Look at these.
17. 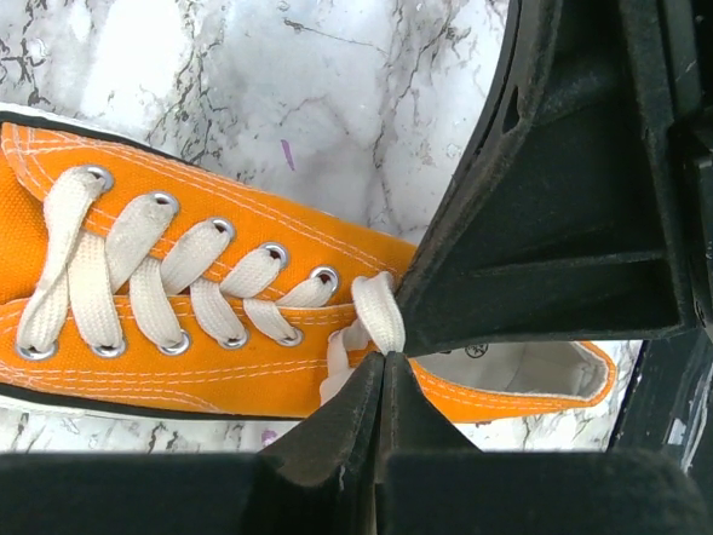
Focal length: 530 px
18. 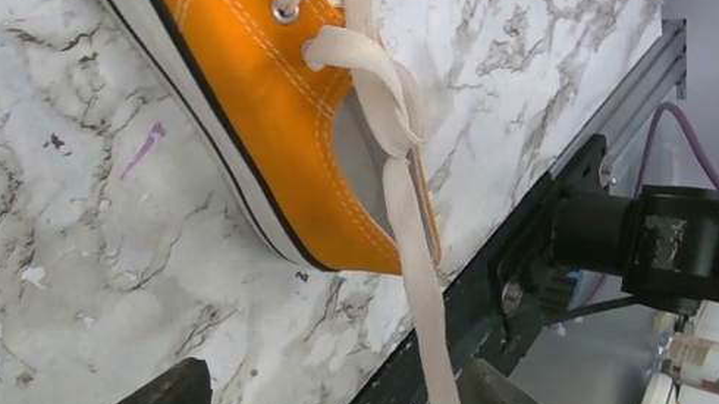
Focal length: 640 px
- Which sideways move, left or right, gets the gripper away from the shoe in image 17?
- Right
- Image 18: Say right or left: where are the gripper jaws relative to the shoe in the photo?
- Right
